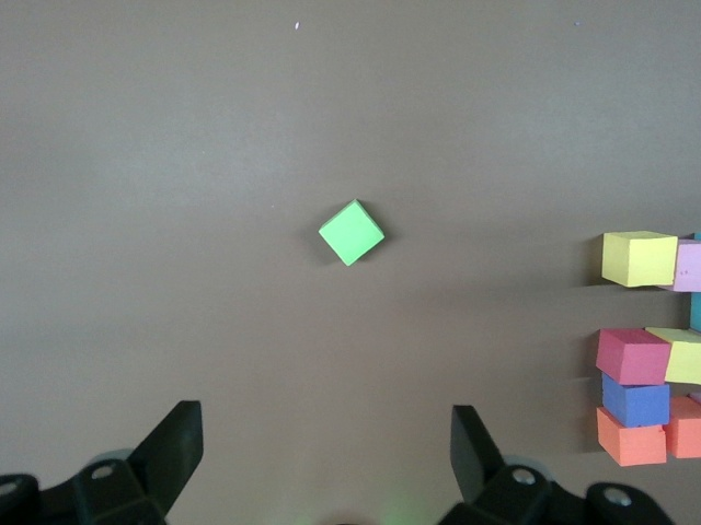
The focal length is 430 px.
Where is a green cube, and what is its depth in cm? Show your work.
Pixel: (352, 232)
Edge pixels: (332, 249), (370, 217)
Size in pixels = √((370 - 332)² + (249 - 217)²) = 50 px
True size ≈ 6.4 cm
Depth = focal length × true size / size in pixels = 430 × 6.4 / 50 = 55.0 cm
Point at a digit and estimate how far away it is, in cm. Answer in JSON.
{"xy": [639, 257], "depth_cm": 53.1}
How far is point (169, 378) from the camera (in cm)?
64.6
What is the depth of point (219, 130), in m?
0.58
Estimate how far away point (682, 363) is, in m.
0.56
